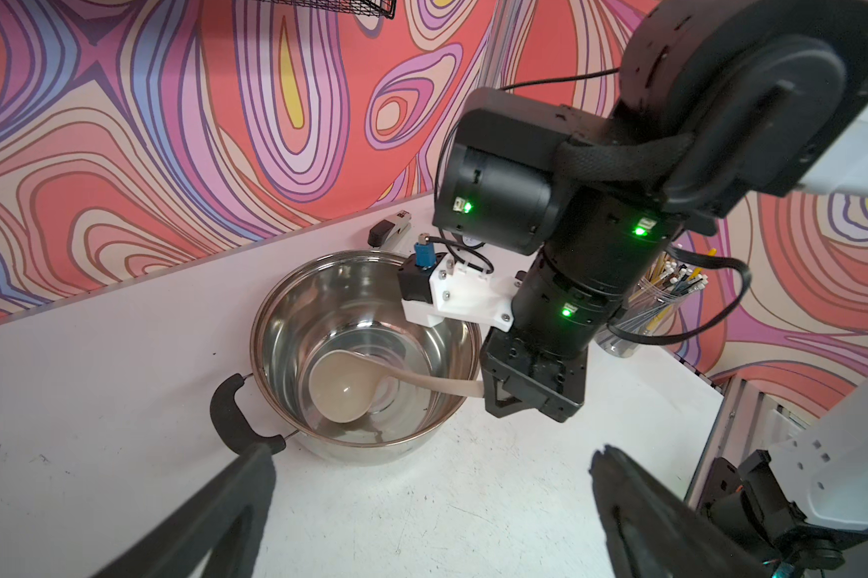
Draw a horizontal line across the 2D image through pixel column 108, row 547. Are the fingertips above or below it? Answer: Above
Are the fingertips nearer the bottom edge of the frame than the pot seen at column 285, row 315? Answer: Yes
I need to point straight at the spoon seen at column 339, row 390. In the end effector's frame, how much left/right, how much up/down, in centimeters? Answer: 11.0 cm left and 19.6 cm down
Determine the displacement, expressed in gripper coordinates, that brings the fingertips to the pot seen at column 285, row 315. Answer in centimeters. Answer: 18.3 cm left, 13.5 cm down and 28.4 cm forward
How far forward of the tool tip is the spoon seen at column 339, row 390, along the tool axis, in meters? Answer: 0.228 m
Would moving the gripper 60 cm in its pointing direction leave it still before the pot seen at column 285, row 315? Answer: No
